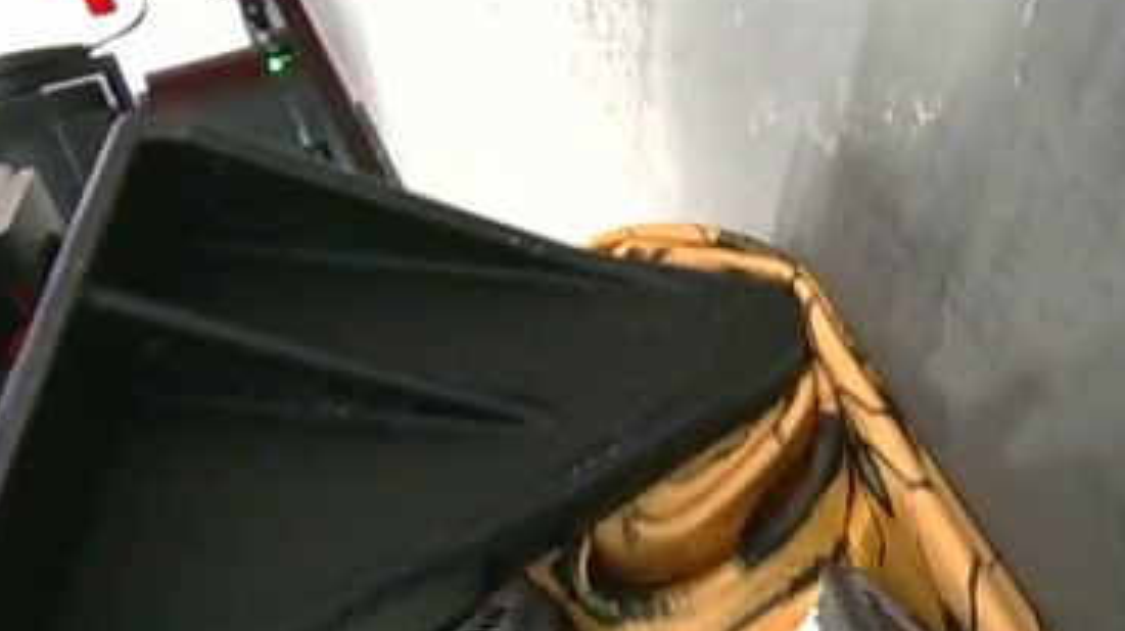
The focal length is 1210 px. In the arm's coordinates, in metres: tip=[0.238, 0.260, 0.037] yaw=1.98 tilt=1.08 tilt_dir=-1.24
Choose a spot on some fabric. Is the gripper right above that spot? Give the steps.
Fabric: pixel (697, 580)
Going straight down, the gripper lands at: (871, 516)
Offset right in the image ≈ 0.002 m
Offset up in the image ≈ 0.005 m (measured in the arm's xy plane; from this camera angle, the point appears below the landing spot)
Image right, in the arm's axes = (cos(yaw), sin(yaw)) = (cos(1.98), sin(1.98)) = (-0.398, 0.917)
Image up, in the arm's axes = (-sin(yaw), cos(yaw)) = (-0.917, -0.398)
Move = offset right × image right + offset up × image up = 0.002 × (-0.398, 0.917) + 0.005 × (-0.917, -0.398) = (-0.005, 0.000) m
Target = tip + move = (0.238, 0.260) + (-0.005, 0.000) = (0.233, 0.260) m
Distance to move = √((-0.005)² + 0.000²) = 0.005 m
Lined up (within 0.02 m)? 0.005 < 0.02, so yes
